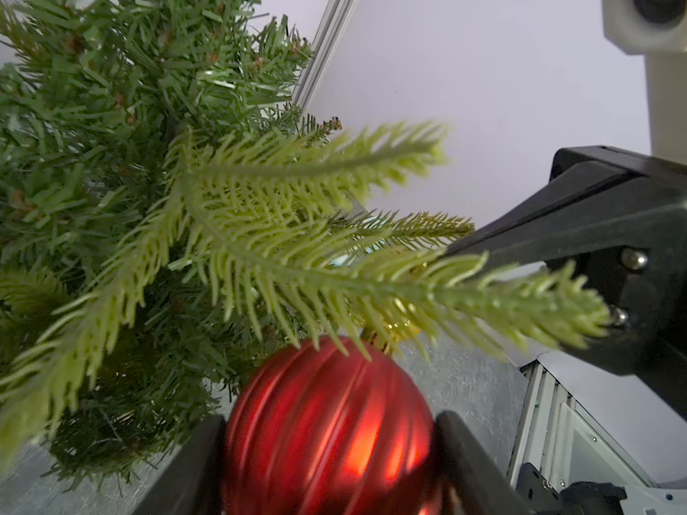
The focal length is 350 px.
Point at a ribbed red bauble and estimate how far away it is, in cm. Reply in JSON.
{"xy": [332, 481], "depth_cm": 6.7}
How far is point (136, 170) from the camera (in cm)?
14.5
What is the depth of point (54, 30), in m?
0.110
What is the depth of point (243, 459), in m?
0.072
